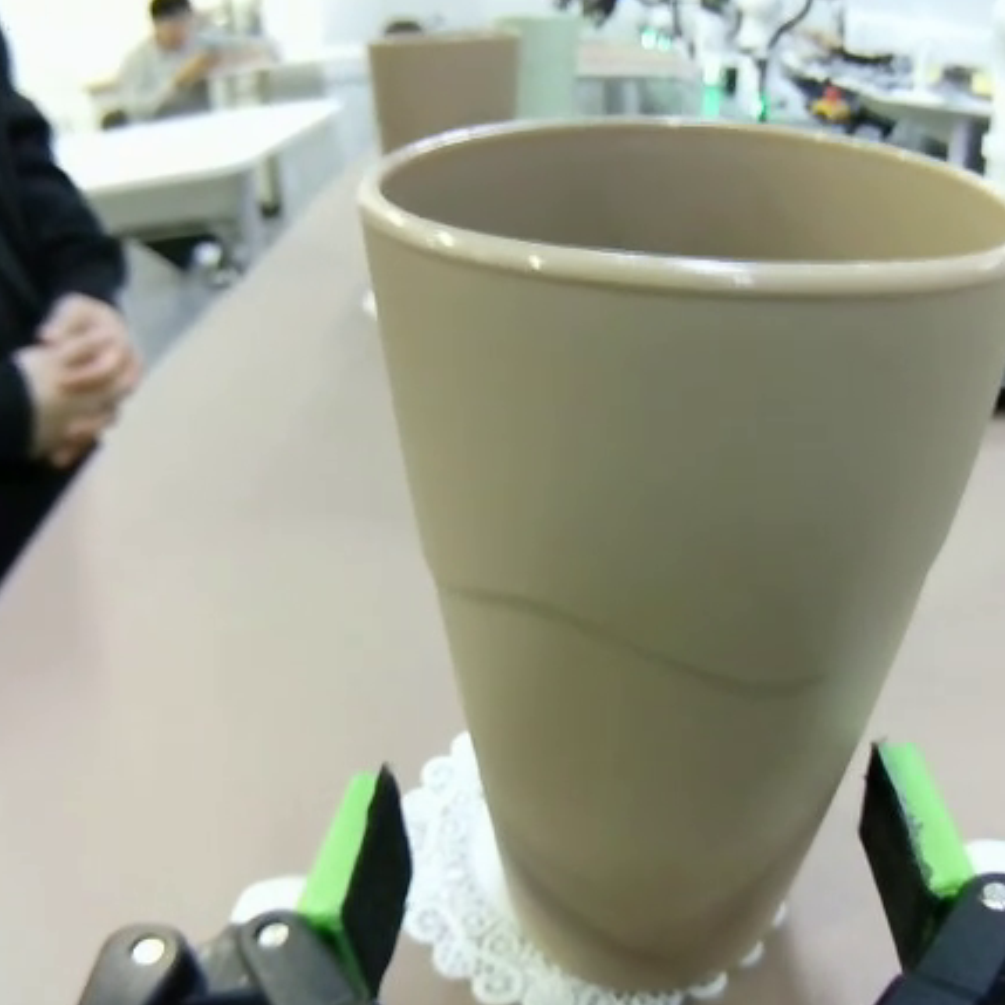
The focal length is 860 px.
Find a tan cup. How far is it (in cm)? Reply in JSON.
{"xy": [696, 357], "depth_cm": 7.4}
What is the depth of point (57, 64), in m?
3.211
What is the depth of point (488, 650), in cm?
11.1
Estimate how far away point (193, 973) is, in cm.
8.3
